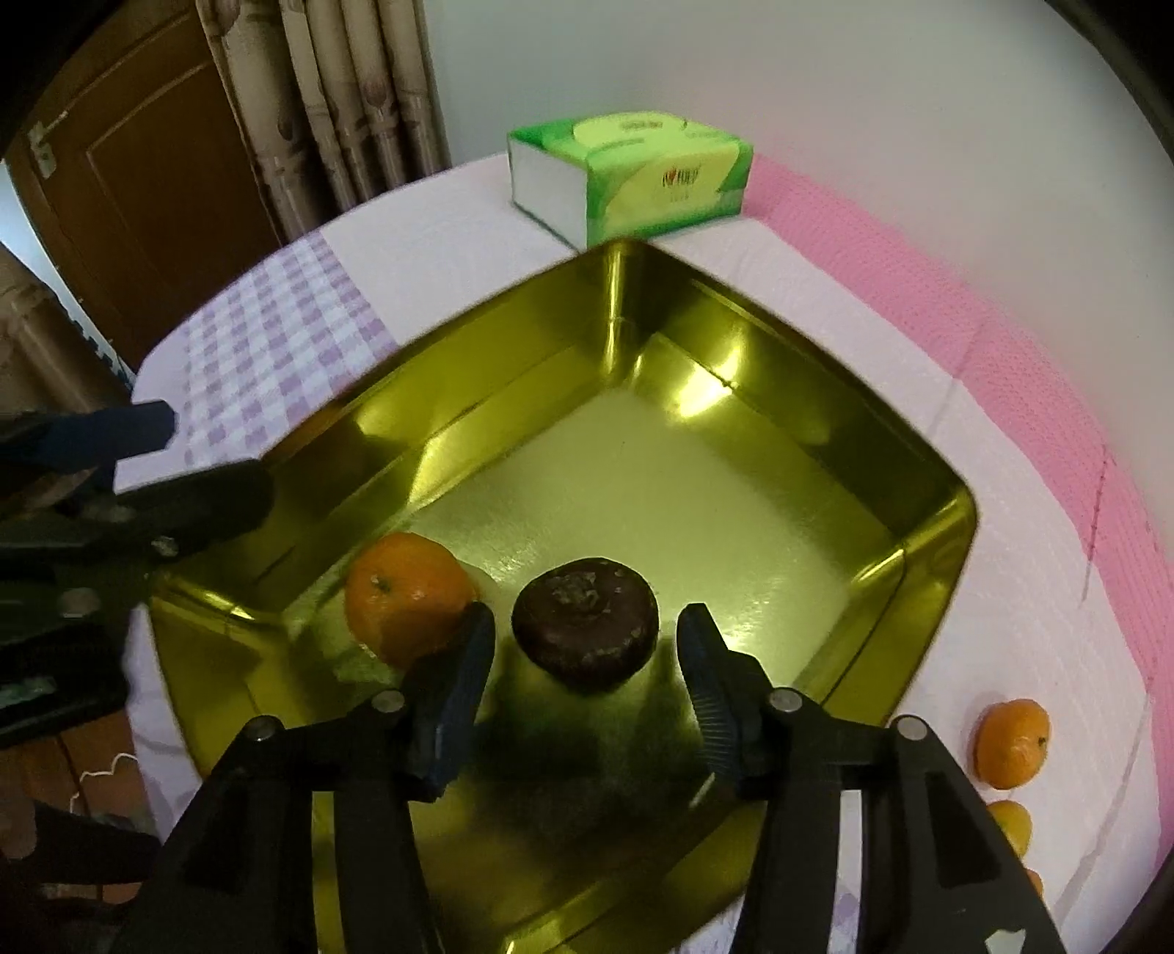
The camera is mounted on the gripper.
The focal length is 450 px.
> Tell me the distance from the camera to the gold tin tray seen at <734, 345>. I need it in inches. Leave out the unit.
6.5
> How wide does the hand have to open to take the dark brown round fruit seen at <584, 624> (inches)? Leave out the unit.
1.5
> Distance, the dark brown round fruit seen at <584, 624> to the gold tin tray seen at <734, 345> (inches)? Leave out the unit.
4.8
